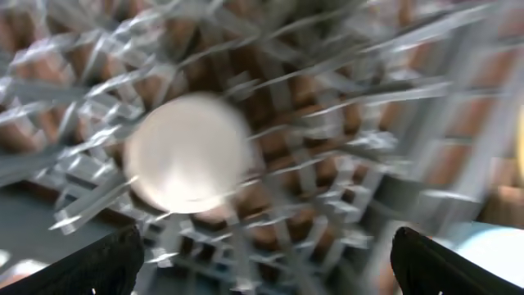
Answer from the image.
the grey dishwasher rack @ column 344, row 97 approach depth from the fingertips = 16.4 centimetres
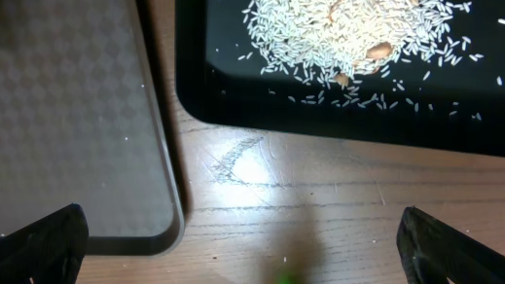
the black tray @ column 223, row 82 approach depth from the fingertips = 16.5 centimetres
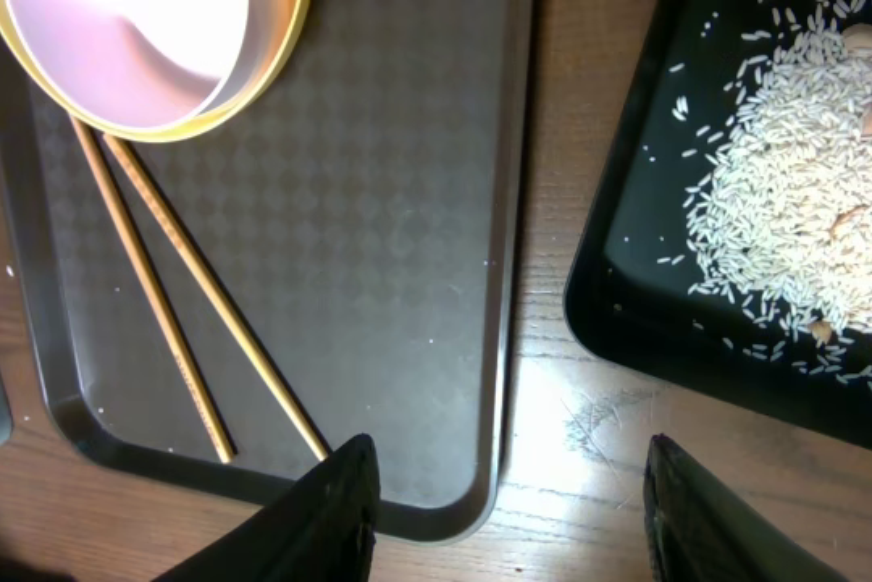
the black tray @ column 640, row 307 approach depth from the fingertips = 15.1 centimetres
